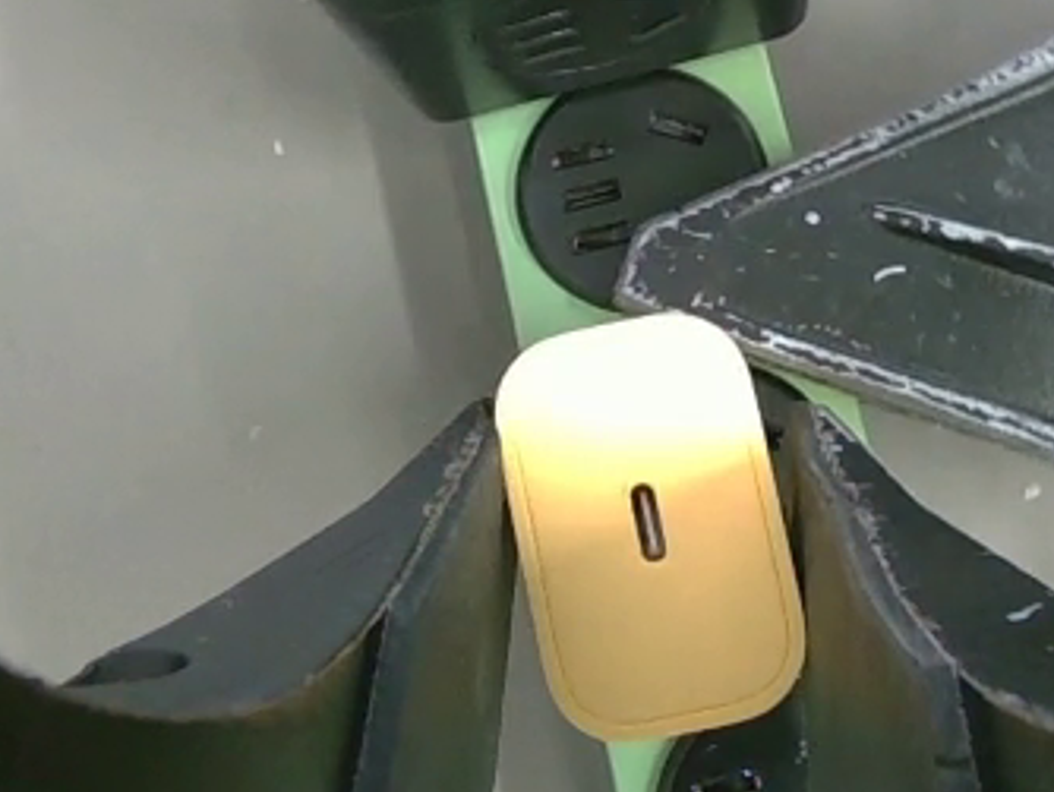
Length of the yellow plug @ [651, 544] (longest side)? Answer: 4.3 centimeters.
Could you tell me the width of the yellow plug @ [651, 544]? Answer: 2.7 centimeters.
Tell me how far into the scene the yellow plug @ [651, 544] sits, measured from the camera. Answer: 12.9 centimeters.
